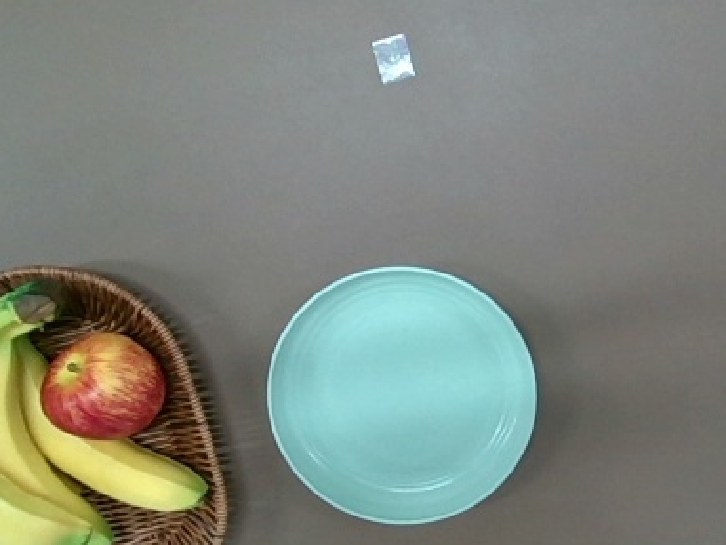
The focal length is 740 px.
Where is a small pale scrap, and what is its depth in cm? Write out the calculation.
Location: (393, 61)
Opposite edges: (387, 37), (399, 81)
Size in pixels = sqrt((399 - 387)**2 + (81 - 37)**2) = 46 px
Actual size ~ 3.1 cm
Distance from the camera = focal length * actual size / size in pixels = 740 * 3.1 / 46 = 49.9 cm
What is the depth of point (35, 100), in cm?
52.4
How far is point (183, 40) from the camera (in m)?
0.52
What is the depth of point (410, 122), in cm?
52.9
